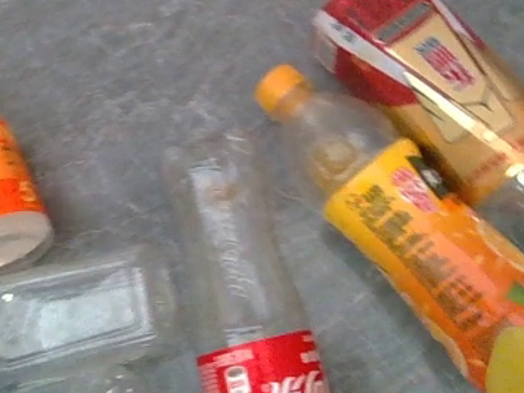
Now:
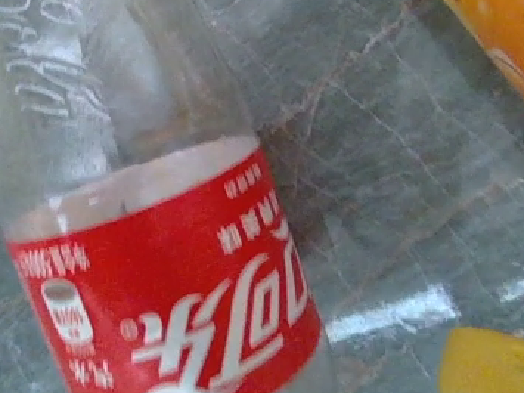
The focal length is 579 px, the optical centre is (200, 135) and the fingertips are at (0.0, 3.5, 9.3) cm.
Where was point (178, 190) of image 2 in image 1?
[286, 333]
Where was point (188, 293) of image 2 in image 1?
[289, 375]
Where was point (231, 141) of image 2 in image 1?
[303, 321]
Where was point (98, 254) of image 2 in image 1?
[257, 352]
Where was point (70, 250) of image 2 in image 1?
[245, 351]
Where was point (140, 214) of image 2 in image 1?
[272, 339]
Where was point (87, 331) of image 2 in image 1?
[246, 389]
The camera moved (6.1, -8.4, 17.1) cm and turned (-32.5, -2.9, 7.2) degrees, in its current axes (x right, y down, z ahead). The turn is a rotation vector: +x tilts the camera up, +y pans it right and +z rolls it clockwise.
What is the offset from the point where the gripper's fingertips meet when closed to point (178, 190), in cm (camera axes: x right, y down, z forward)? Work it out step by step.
In image 1: (286, 333)
Lens distortion: small
With the camera's turn undone = (286, 333) rotated by (32.5, 2.9, -7.2) degrees = (318, -19)
Shift in y = -19 - 190 = -209 px
Pixels from centre = -19 - 135 = -154 px
Depth = (focal length * move down - pixels from centre * move ahead) / shift = (579 * (-8.4) - (-154) * 17.1) / (-209) = (-4863.6 - (-2633.4)) / (-209) = -2230.2 / (-209) = 10.7 cm
Right of the camera = (x - centre x) * depth / focal length = (178 - 200) * 10.7 / 579 = -0.4 cm
Down from the camera = (y - centre y) * depth / focal length = (190 - 135) * 10.7 / 579 = 1.0 cm
Offset = (right, down, depth) - fingertips = (-0.4, 1.0, 10.7) - (0.0, 3.5, 9.3) = (-0.4, -2.5, 1.4) cm
Would the fingertips close on that exact spot? no
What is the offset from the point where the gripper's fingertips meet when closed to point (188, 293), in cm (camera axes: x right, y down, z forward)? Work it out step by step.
In image 1: (289, 375)
Lens distortion: small
With the camera's turn undone = (289, 375) rotated by (32.5, 2.9, -7.2) degrees = (322, 20)
Shift in y = 20 - 293 = -273 px
Pixels from centre = 20 - 135 = -115 px
Depth = (focal length * move down - pixels from centre * move ahead) / shift = (579 * (-8.4) - (-115) * 17.1) / (-273) = (-4863.6 - (-1966.5)) / (-273) = -2897.1 / (-273) = 10.6 cm
Right of the camera = (x - centre x) * depth / focal length = (188 - 200) * 10.6 / 579 = -0.2 cm
Down from the camera = (y - centre y) * depth / focal length = (293 - 135) * 10.6 / 579 = 2.9 cm
Offset = (right, down, depth) - fingertips = (-0.2, 2.9, 10.6) - (0.0, 3.5, 9.3) = (-0.2, -0.6, 1.3) cm
Would the fingertips close on that exact spot? maybe
